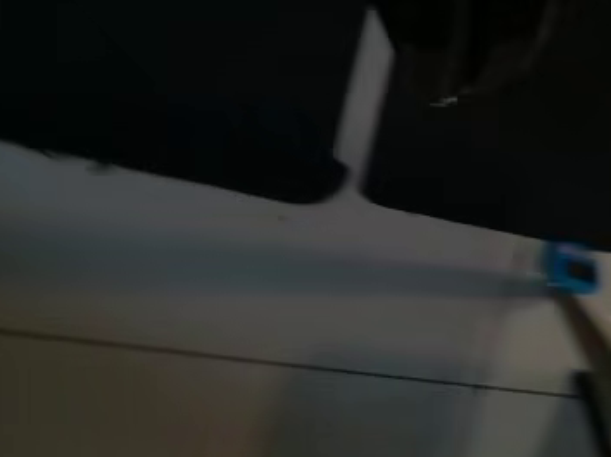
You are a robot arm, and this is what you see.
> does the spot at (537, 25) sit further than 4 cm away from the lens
Yes.
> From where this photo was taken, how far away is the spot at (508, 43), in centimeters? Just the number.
7.4
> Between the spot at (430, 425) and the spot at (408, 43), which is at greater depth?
spot at (430, 425)
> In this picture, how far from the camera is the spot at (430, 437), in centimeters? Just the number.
85.5
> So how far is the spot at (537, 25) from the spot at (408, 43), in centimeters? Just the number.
1.5
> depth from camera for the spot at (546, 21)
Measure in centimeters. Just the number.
7.1
